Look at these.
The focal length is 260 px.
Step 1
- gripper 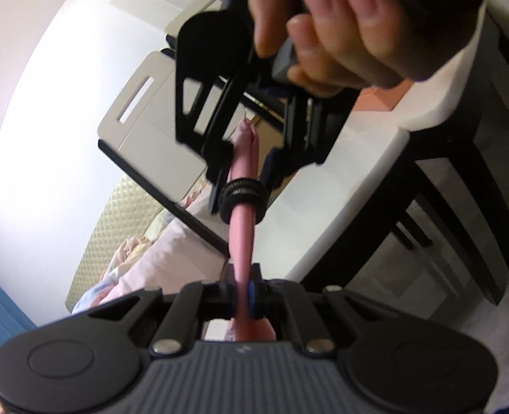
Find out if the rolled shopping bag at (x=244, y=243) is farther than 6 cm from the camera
yes
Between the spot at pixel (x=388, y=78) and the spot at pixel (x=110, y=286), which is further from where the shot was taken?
the spot at pixel (x=110, y=286)
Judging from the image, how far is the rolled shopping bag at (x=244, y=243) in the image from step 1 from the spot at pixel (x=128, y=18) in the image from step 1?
approximately 203 cm
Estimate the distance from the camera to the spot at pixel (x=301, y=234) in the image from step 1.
approximately 30 cm
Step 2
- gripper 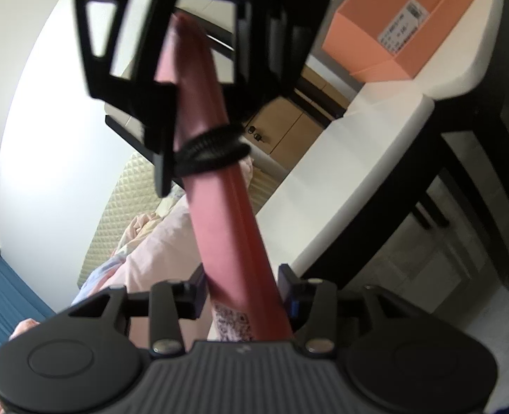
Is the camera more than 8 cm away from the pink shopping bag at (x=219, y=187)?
yes
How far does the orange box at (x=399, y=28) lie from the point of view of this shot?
approximately 22 cm
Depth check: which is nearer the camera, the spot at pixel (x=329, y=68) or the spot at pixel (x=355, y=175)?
the spot at pixel (x=355, y=175)
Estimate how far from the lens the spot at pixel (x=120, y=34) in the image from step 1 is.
approximately 137 cm
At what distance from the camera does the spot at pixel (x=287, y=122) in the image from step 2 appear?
approximately 104 cm
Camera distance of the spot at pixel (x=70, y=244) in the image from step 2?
approximately 197 cm
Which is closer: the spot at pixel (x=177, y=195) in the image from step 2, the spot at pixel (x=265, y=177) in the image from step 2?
the spot at pixel (x=177, y=195) in the image from step 2
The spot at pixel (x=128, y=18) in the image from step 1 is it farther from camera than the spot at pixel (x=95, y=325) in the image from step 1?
yes
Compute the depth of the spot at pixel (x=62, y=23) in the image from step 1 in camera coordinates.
approximately 131 cm
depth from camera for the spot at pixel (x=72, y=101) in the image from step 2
approximately 151 cm
